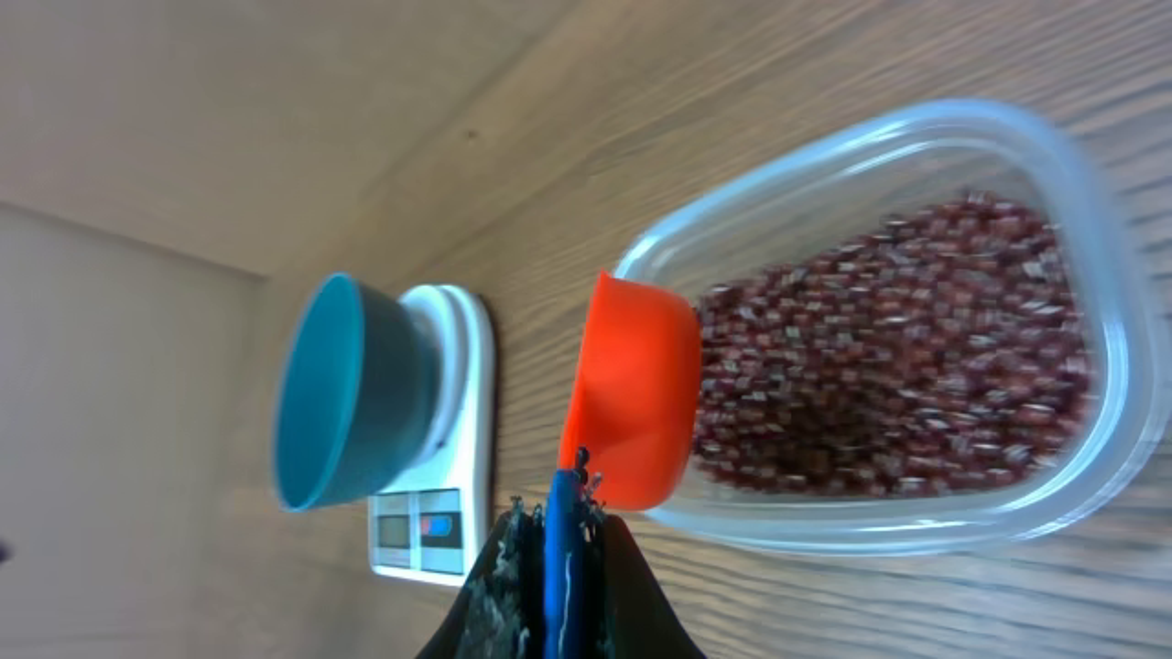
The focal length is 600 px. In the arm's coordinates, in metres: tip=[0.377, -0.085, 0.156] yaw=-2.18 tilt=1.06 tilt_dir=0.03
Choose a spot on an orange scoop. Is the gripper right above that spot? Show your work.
Orange scoop: at (636, 385)
Where the gripper would land: (843, 544)
Error right in the image ≈ -0.015 m
Error up in the image ≈ 0.035 m
Image right, in the arm's axes = (cos(yaw), sin(yaw)) = (cos(-2.18), sin(-2.18)) = (-0.572, -0.820)
Image up, in the arm's axes = (-sin(yaw), cos(yaw)) = (0.820, -0.572)
Move = error right × image right + error up × image up = -0.015 × (-0.572, -0.820) + 0.035 × (0.820, -0.572) = (0.037, -0.008) m
Goal = tip + move = (0.377, -0.085) + (0.037, -0.008) = (0.414, -0.093) m
Distance to move = √(0.037² + (-0.008)²) = 0.038 m
Lined up (within 0.02 m)? 0.038 ≥ 0.02, so no
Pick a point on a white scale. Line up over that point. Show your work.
White scale: at (429, 511)
Where the gripper would land: (843, 544)
Error right in the image ≈ -0.322 m
Error up in the image ≈ 0.021 m
Image right, in the arm's axes = (cos(yaw), sin(yaw)) = (cos(-2.18), sin(-2.18)) = (-0.572, -0.820)
Image up, in the arm's axes = (-sin(yaw), cos(yaw)) = (0.820, -0.572)
Move = error right × image right + error up × image up = -0.322 × (-0.572, -0.820) + 0.021 × (0.820, -0.572) = (0.201, 0.252) m
Goal = tip + move = (0.377, -0.085) + (0.201, 0.252) = (0.578, 0.167) m
Distance to move = √(0.201² + 0.252²) = 0.322 m
Already lined up (within 0.02 m)? 0.322 ≥ 0.02, so no
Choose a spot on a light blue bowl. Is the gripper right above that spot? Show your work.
Light blue bowl: at (356, 403)
Where the gripper would land: (843, 544)
Error right in the image ≈ -0.271 m
Error up in the image ≈ 0.077 m
Image right, in the arm's axes = (cos(yaw), sin(yaw)) = (cos(-2.18), sin(-2.18)) = (-0.572, -0.820)
Image up, in the arm's axes = (-sin(yaw), cos(yaw)) = (0.820, -0.572)
Move = error right × image right + error up × image up = -0.271 × (-0.572, -0.820) + 0.077 × (0.820, -0.572) = (0.218, 0.178) m
Goal = tip + move = (0.377, -0.085) + (0.218, 0.178) = (0.595, 0.093) m
Distance to move = √(0.218² + 0.178²) = 0.281 m
Lined up (within 0.02 m)? 0.281 ≥ 0.02, so no
